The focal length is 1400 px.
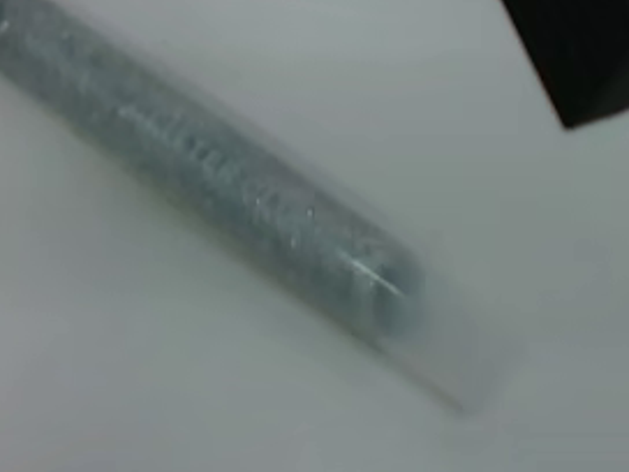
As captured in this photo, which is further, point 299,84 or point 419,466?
point 299,84

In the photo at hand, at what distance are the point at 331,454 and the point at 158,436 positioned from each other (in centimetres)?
2.5

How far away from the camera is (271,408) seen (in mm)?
209

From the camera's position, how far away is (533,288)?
21.9 cm

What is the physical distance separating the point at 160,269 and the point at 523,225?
5.8cm

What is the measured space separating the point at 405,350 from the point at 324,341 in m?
0.012

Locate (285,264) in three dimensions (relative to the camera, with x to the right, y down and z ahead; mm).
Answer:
(-4, 4, 211)

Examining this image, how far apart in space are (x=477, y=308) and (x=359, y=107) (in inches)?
1.57

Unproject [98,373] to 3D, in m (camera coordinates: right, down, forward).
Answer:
(-0.032, 0.020, 0.209)

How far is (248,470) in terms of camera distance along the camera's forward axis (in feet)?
0.670

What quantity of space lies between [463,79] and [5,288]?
0.268 ft

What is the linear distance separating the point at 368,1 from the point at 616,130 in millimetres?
48

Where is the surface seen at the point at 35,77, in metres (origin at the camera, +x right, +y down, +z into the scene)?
(-0.043, -0.025, 0.220)

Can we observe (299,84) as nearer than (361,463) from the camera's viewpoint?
No

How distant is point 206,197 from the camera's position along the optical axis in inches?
8.40

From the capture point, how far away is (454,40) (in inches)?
9.37

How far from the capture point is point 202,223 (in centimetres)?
22.0

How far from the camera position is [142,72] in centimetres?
22.1

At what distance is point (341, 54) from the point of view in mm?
236

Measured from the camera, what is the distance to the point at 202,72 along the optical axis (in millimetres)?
232
